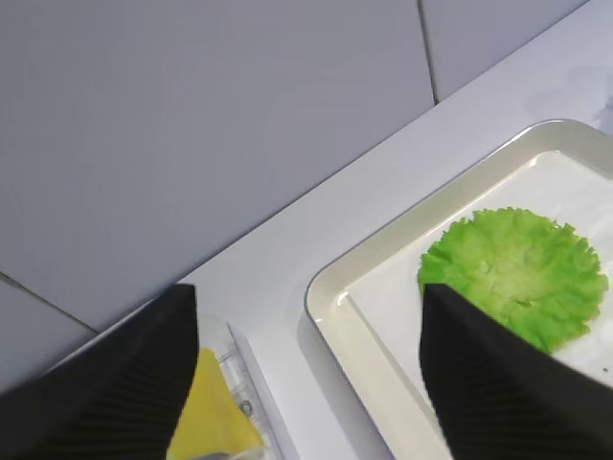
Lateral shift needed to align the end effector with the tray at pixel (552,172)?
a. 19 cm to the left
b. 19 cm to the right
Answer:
b
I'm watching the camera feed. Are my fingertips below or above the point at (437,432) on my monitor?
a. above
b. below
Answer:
a
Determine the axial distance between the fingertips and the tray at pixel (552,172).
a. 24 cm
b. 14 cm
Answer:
a
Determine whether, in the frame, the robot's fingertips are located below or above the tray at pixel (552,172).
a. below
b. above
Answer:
a
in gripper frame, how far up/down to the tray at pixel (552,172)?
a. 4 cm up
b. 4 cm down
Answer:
b
